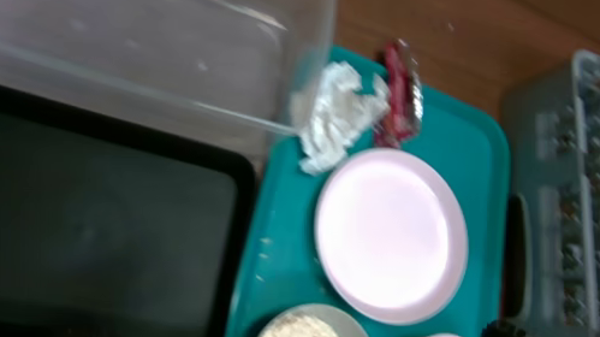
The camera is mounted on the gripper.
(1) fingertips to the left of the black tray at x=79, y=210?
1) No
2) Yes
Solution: 1) No
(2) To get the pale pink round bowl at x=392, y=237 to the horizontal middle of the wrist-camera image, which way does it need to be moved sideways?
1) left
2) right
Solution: 1) left
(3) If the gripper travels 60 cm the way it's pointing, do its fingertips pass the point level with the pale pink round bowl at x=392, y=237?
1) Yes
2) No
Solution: 1) Yes
